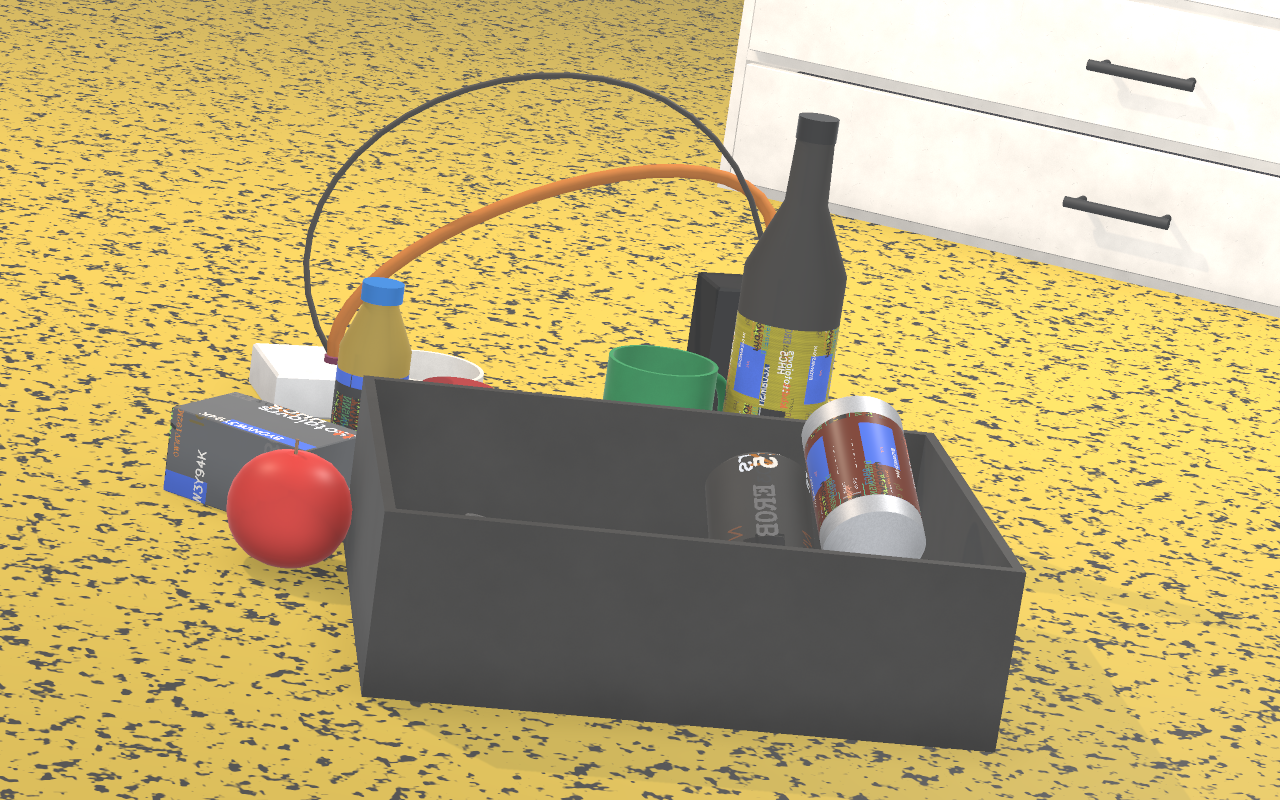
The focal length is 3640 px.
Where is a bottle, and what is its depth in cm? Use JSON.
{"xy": [862, 479], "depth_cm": 231.7}
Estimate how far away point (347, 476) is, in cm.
254.9
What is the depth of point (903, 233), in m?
3.731
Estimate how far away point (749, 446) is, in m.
2.524
